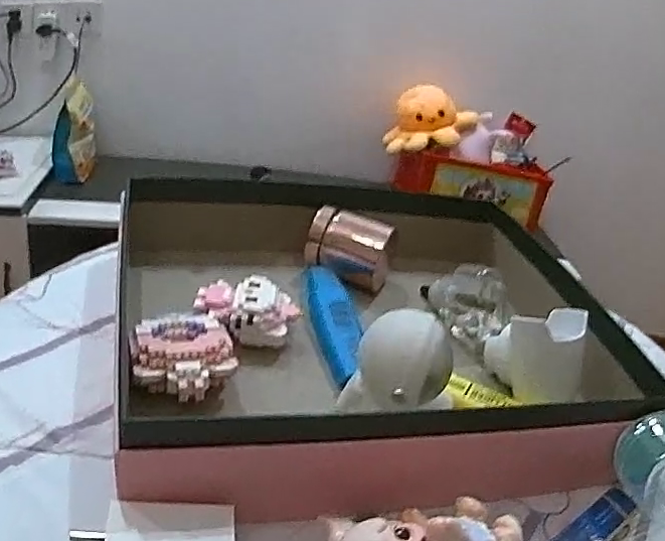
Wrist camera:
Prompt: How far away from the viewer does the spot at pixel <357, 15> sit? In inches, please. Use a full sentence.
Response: The camera is separated from the spot at pixel <357, 15> by 53.9in.

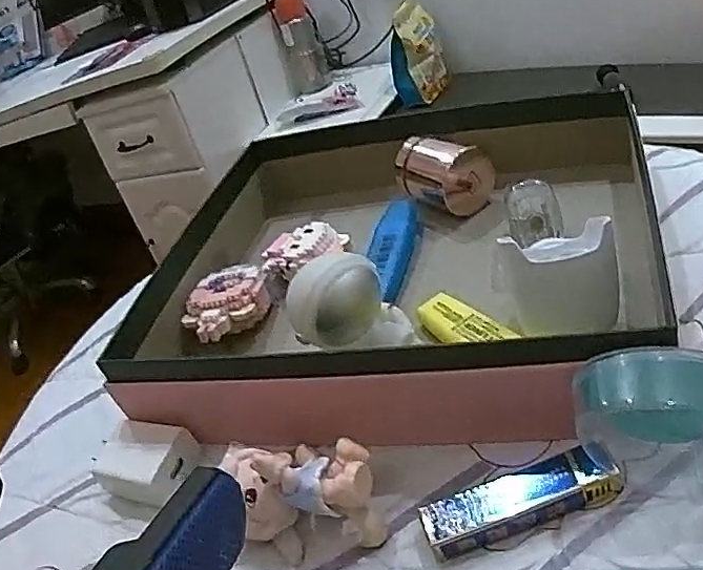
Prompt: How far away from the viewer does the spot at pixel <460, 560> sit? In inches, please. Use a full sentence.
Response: The camera is separated from the spot at pixel <460, 560> by 9.3in.

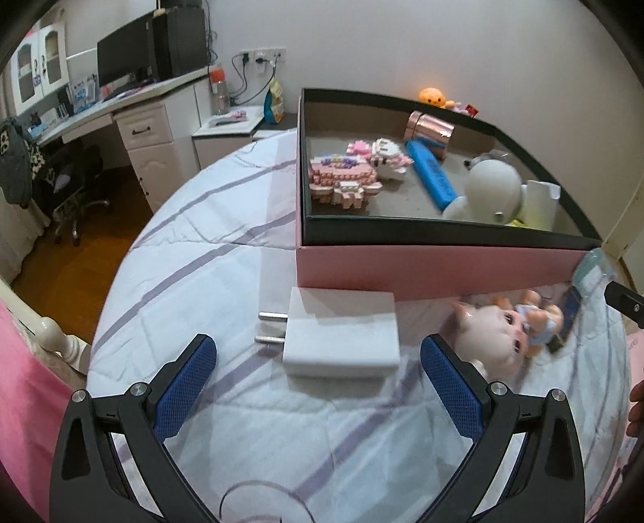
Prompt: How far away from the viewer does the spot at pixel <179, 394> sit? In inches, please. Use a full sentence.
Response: The camera is separated from the spot at pixel <179, 394> by 2.8in.

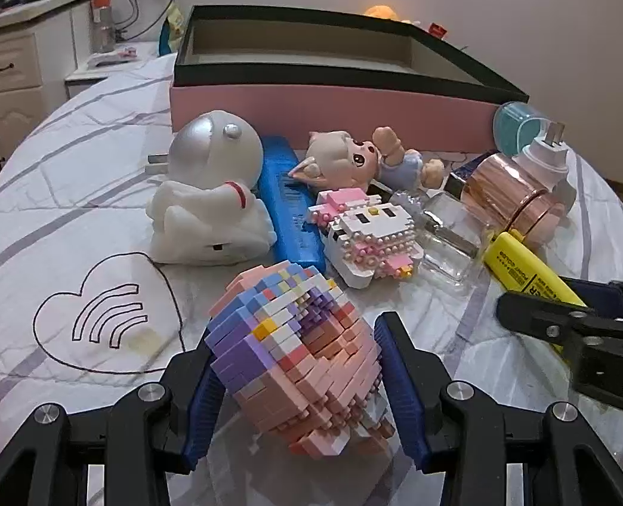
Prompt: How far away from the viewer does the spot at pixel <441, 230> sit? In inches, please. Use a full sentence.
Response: The camera is separated from the spot at pixel <441, 230> by 7.3in.

